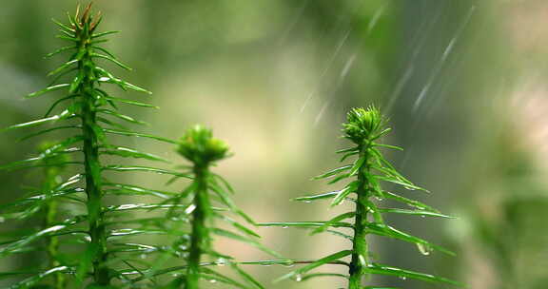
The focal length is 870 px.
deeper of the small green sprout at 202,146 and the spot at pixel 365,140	spot at pixel 365,140
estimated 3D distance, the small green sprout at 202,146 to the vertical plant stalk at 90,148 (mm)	26
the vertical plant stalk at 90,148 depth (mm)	134
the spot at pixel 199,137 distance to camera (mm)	118
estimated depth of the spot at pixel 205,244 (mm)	118
